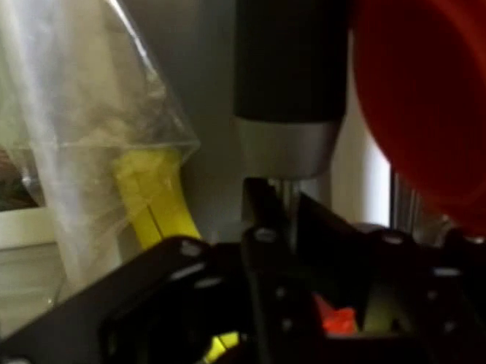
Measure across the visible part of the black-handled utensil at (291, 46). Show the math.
True size ≈ 2.9 cm
Edges: (233, 43), (348, 49)
Size in the image = √((348 - 233)² + (49 - 43)²) = 115 px
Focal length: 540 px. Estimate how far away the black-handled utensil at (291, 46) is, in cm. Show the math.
Depth = focal length × true size / size in the image = 540 × 2.9 / 115 = 13.6 cm
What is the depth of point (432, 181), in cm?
11.4
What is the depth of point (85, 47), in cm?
16.9
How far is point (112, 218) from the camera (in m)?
0.19
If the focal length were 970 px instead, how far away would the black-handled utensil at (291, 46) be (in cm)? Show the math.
Depth = focal length × true size / size in the image = 970 × 2.9 / 115 = 24.5 cm
